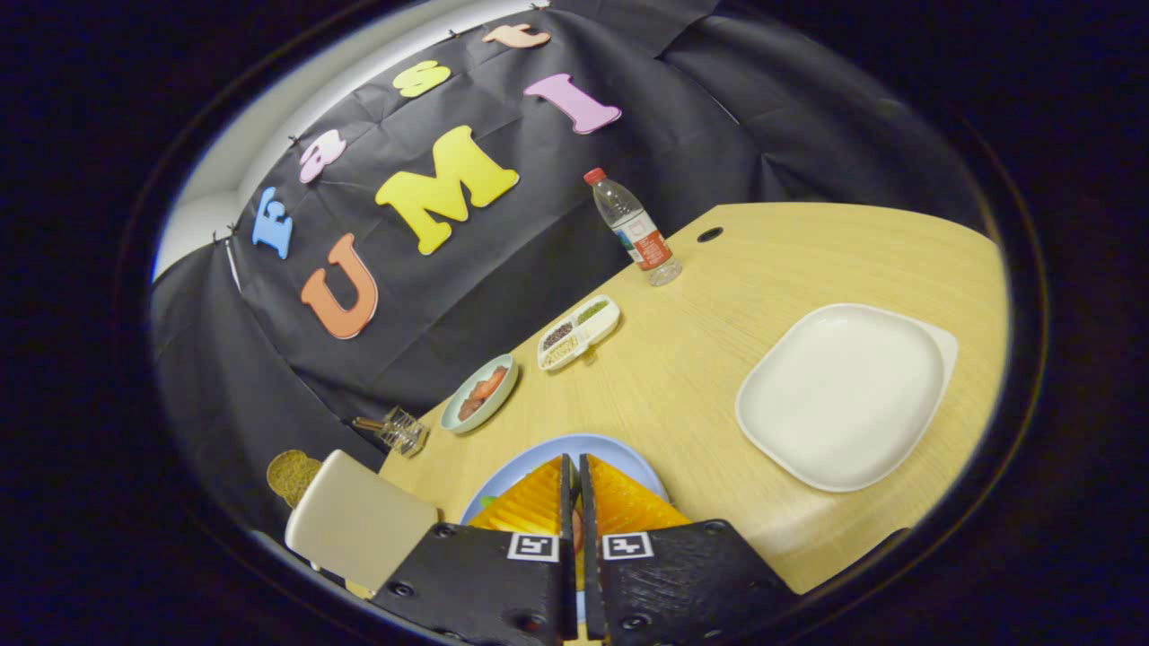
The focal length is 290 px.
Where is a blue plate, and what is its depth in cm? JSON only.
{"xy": [574, 446], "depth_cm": 22.8}
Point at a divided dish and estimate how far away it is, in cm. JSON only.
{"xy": [579, 332], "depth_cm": 48.0}
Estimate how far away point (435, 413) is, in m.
0.663
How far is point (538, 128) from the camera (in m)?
0.620
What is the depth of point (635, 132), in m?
0.653
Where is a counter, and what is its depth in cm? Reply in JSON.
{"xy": [700, 359], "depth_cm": 26.4}
